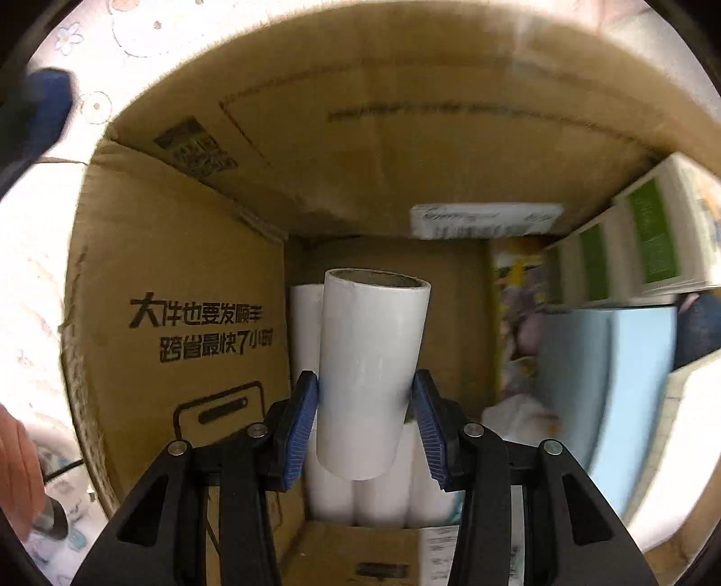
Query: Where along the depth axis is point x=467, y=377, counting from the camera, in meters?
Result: 0.188
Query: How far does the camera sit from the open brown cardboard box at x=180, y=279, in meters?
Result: 0.103
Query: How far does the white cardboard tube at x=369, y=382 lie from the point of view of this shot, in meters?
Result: 0.099
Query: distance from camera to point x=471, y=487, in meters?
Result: 0.054
